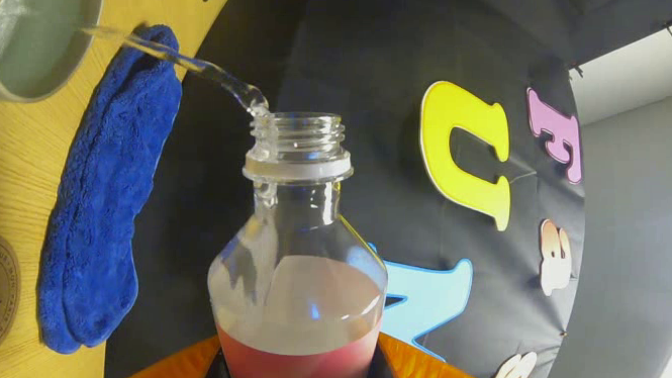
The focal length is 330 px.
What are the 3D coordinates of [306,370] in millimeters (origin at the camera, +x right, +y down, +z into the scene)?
(-7, 57, 77)

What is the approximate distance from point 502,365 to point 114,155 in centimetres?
89.1

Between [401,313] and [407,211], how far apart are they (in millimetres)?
200

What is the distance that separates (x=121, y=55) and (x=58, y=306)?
0.815 ft

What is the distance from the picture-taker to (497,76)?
746mm

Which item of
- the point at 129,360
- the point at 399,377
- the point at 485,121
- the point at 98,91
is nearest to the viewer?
the point at 399,377

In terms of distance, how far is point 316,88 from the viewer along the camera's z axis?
53.8 centimetres

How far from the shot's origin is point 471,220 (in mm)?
616

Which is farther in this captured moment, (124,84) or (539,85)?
(539,85)

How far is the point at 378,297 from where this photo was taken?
0.280 feet

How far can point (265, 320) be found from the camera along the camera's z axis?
7.4 cm

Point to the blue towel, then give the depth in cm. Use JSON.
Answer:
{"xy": [107, 195], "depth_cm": 22.8}

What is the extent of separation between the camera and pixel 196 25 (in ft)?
1.397

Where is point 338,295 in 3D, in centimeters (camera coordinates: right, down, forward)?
(0.1, 3.1, 7.9)

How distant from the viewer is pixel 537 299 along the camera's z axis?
0.693 m

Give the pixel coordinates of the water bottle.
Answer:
(297, 296)

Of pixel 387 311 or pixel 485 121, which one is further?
pixel 485 121

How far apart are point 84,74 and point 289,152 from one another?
23.0 cm

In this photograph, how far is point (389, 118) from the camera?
1.899 ft
